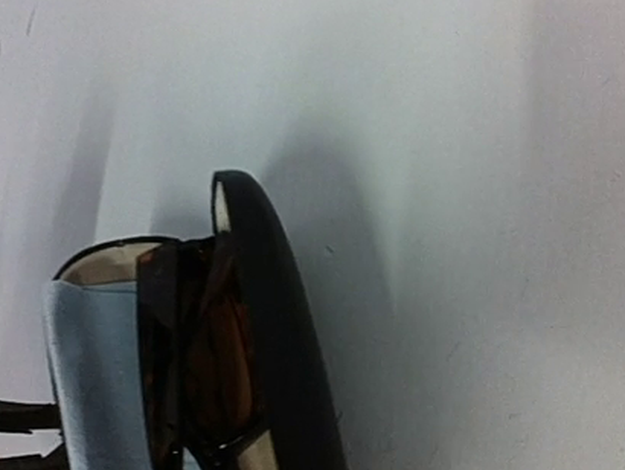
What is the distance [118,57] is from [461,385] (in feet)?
0.70

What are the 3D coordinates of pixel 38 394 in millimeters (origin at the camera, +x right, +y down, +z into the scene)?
(-150, 85, 251)

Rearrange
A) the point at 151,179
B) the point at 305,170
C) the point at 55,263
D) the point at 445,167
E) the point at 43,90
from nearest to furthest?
the point at 445,167 < the point at 305,170 < the point at 151,179 < the point at 55,263 < the point at 43,90

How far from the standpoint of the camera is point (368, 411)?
5.43 inches

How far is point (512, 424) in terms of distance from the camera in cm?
11.5

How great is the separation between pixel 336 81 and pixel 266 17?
0.148 feet

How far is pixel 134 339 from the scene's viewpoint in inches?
5.74

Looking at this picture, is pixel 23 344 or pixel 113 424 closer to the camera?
pixel 113 424

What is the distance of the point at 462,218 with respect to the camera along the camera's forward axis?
12.9 centimetres

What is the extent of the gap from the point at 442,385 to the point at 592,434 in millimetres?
40

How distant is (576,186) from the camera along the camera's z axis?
112mm

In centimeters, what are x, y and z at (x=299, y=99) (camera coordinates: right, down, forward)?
(-0.4, -4.3, 16.4)

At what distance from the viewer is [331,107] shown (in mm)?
156

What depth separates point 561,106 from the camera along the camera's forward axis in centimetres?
11.6

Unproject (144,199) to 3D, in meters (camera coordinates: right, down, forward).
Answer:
(-0.069, -0.015, 0.206)

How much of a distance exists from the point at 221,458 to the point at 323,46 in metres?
0.13

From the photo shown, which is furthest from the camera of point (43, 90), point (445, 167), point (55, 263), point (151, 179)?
point (43, 90)

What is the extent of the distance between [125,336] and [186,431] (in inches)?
1.30

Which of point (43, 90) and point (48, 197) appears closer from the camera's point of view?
point (48, 197)

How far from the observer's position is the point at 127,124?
221mm

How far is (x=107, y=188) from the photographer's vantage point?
0.22 m
